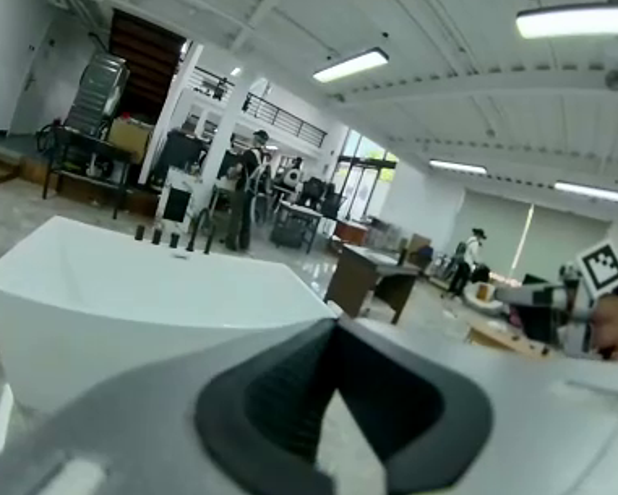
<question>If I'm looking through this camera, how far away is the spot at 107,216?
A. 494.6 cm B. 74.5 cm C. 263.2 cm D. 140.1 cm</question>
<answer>C. 263.2 cm</answer>
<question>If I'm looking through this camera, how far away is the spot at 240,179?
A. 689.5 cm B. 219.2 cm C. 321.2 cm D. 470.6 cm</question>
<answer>C. 321.2 cm</answer>
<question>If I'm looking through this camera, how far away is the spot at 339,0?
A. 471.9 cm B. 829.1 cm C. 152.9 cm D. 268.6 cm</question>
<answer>C. 152.9 cm</answer>
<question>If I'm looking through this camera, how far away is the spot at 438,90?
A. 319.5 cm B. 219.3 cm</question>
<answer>B. 219.3 cm</answer>
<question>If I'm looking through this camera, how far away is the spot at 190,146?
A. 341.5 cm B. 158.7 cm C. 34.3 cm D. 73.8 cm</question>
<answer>A. 341.5 cm</answer>
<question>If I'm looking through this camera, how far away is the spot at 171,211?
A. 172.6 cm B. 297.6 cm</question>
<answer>B. 297.6 cm</answer>
